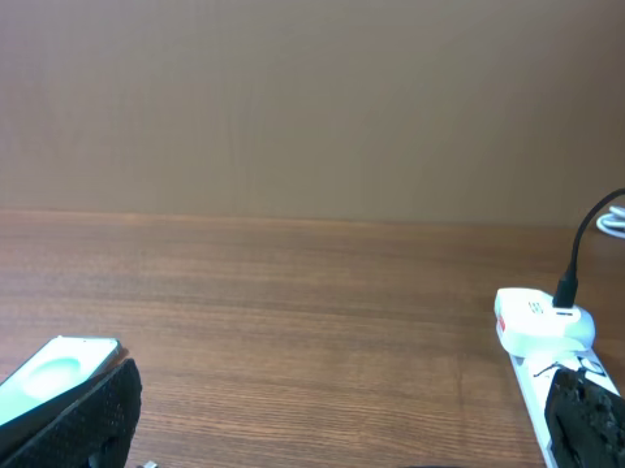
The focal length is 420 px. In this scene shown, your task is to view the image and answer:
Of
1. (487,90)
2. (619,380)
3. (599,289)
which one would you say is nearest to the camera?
(619,380)

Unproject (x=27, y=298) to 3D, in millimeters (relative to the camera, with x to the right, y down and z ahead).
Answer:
(-309, 70, 483)

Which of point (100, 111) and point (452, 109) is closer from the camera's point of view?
point (452, 109)

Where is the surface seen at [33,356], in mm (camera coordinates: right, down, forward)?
(-237, 105, 376)

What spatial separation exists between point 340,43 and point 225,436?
1.522 ft

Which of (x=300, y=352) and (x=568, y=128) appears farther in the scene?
(x=568, y=128)

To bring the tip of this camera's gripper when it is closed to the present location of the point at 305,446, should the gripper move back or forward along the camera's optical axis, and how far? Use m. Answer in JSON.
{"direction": "forward", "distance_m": 0.198}

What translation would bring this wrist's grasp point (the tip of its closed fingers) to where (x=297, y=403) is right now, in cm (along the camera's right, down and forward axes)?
(-1.8, 9.7, 23.3)

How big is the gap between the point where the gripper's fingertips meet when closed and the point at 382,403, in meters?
0.252

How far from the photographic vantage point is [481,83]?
0.530 meters

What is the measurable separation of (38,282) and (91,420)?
51.2 cm

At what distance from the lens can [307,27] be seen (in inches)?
21.12

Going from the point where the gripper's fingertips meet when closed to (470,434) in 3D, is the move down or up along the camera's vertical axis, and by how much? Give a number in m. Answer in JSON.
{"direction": "down", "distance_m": 0.109}

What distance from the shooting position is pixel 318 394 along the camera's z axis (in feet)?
1.098

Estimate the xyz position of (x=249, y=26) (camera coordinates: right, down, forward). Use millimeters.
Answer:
(-80, -267, 548)

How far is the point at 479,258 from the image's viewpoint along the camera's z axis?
0.524 metres

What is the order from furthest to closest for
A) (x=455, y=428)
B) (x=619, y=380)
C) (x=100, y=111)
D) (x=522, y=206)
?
(x=100, y=111) → (x=522, y=206) → (x=619, y=380) → (x=455, y=428)

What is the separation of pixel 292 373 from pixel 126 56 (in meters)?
0.489

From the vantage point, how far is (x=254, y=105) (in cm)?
59.2

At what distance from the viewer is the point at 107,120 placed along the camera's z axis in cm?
63.7

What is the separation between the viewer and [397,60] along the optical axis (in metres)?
0.535

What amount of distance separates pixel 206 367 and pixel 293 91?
37.6 cm

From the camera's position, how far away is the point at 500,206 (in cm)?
59.8

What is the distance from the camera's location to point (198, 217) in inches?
26.52

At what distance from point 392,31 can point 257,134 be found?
22.9 centimetres

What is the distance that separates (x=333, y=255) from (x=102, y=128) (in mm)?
397

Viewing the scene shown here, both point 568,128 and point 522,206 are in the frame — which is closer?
point 568,128
